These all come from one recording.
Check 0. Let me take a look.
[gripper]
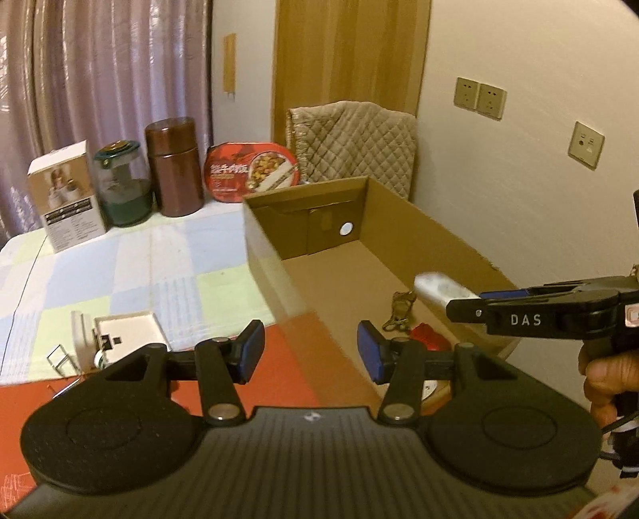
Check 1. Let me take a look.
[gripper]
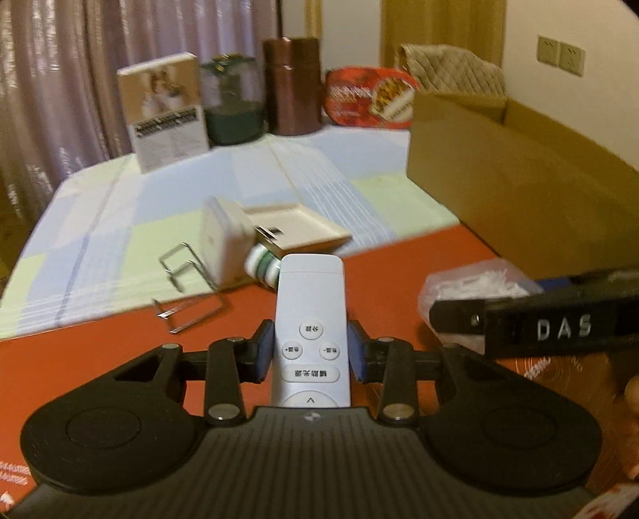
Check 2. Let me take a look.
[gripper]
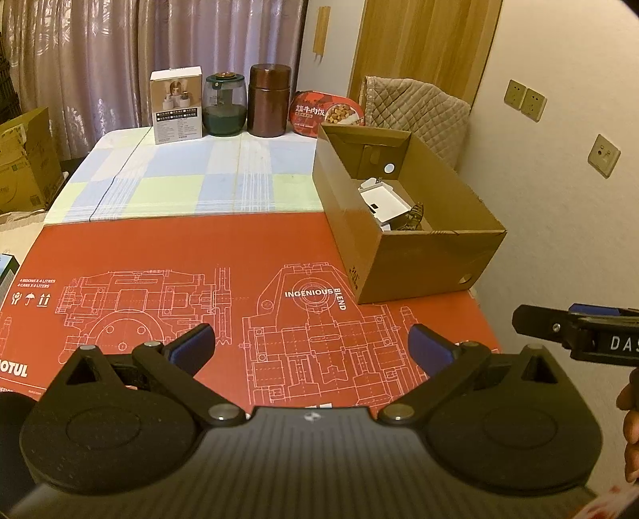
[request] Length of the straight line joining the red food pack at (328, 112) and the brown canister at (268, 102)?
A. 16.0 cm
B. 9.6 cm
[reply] A
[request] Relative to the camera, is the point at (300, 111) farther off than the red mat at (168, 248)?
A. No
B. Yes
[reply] B
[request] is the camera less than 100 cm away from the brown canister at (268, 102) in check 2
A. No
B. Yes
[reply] B
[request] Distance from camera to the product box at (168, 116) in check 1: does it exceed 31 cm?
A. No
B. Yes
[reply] B
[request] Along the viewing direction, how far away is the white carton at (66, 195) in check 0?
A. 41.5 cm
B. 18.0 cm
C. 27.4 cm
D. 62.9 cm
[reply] A
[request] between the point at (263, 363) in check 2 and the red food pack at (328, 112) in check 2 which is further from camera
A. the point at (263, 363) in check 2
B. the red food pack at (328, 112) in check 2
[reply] B
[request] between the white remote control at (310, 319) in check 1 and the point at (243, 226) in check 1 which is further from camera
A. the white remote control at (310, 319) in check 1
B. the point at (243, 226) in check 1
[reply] B
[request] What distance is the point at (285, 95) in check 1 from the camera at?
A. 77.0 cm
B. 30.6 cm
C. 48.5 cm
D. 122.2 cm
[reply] C
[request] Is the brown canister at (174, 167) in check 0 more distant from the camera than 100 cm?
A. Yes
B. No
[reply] B
